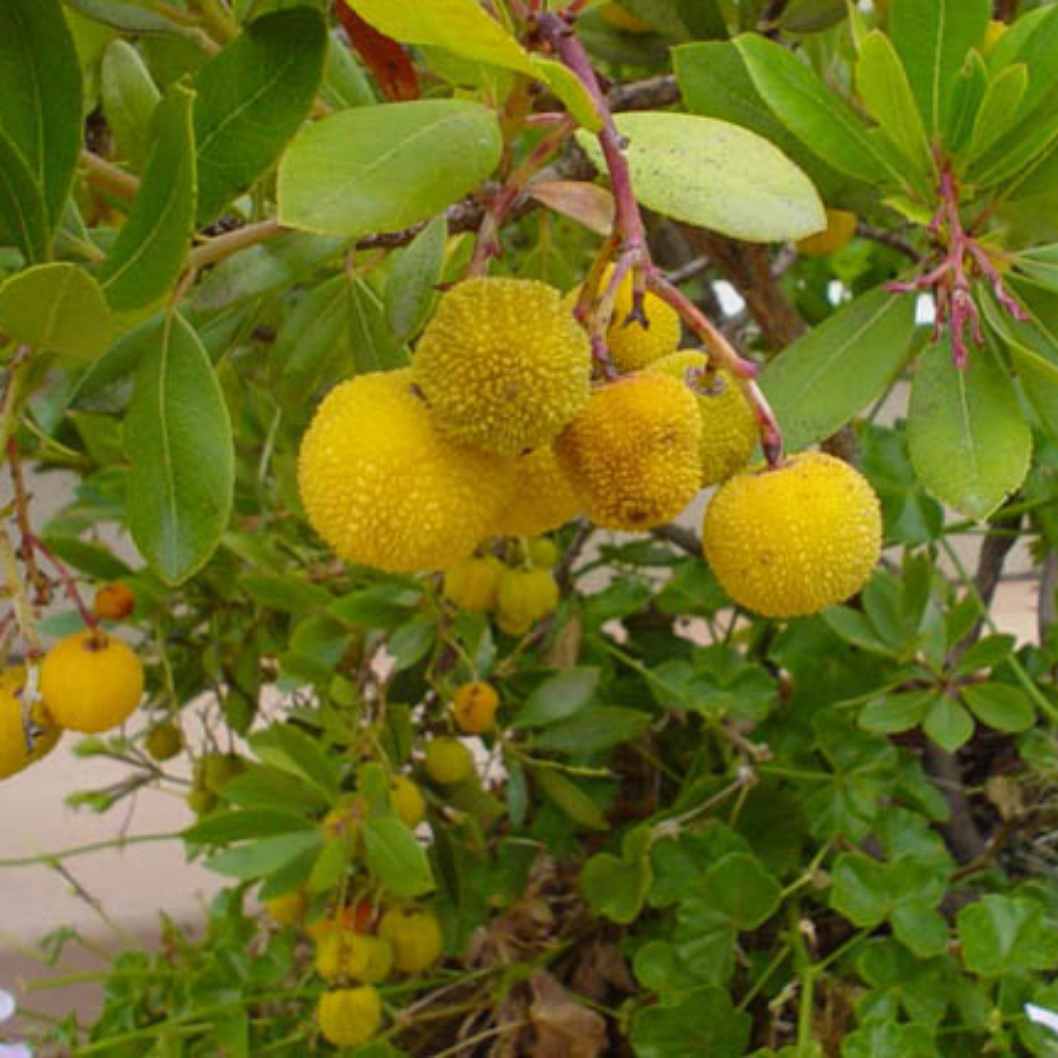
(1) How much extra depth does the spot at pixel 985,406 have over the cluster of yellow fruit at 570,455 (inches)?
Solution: Approx. 1.8 inches.
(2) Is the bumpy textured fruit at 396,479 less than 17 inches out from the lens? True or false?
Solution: True.
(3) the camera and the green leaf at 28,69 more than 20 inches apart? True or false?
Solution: False.
